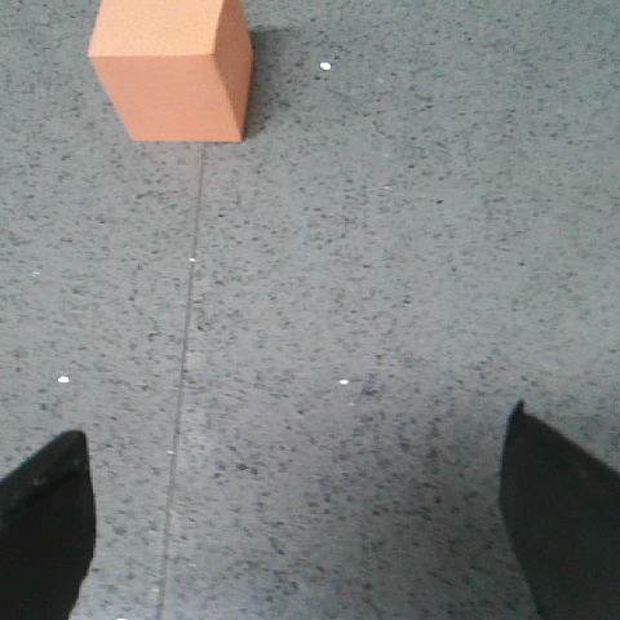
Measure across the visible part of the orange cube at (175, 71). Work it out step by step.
Physical size: about 8.1 cm
Edges: (96, 71), (251, 71)
Apparent size = 251 - 96 = 155 px
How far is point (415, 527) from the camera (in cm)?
25.3
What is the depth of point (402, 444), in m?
0.266
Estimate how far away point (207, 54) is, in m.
0.284
